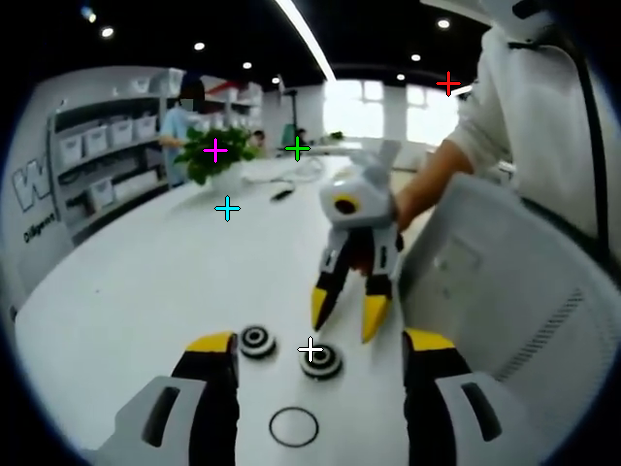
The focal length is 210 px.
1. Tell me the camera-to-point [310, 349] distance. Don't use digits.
nineteen centimetres
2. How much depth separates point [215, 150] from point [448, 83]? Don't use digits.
two hundred fifty-seven centimetres
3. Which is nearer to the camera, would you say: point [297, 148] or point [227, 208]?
point [227, 208]
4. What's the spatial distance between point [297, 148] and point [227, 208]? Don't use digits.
one hundred sixty-two centimetres
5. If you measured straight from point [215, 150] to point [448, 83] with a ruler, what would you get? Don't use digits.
five hundred sixty-nine centimetres
